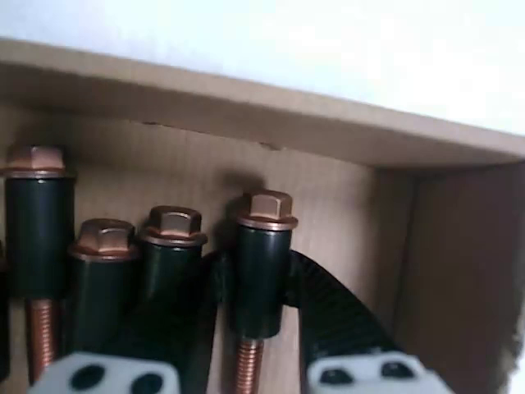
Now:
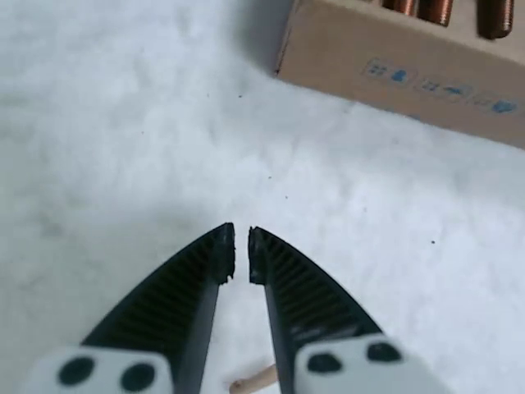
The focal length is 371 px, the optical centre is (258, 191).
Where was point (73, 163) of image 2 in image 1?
out of view
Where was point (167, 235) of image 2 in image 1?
out of view
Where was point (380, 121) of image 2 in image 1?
out of view
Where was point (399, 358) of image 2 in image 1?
on the gripper
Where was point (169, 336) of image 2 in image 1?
on the gripper
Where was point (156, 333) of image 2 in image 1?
on the gripper
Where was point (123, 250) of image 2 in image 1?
out of view
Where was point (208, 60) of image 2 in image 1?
out of view
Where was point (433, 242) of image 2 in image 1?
out of view
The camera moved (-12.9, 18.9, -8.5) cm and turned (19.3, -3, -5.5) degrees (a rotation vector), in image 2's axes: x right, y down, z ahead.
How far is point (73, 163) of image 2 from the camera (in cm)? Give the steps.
Same point in image 1: out of view, so can't triangulate
Depth by eye ≈ 15.8 cm
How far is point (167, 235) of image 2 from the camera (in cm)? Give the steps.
Same point in image 1: out of view, so can't triangulate
Depth by eye ≈ 15.3 cm
